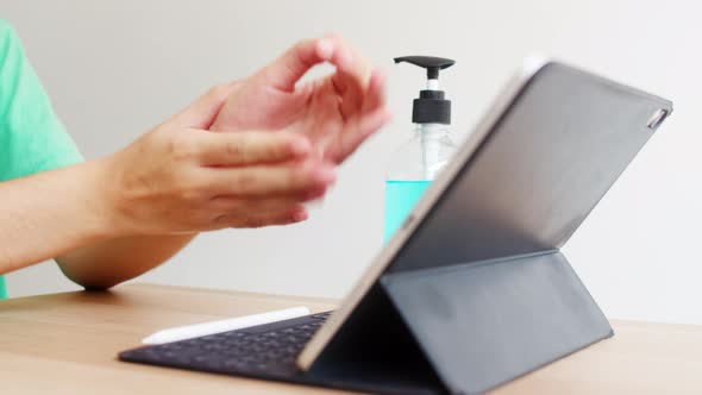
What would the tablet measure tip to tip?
230 mm.
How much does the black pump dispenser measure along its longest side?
49 mm.
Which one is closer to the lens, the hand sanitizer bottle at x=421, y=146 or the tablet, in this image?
The tablet.
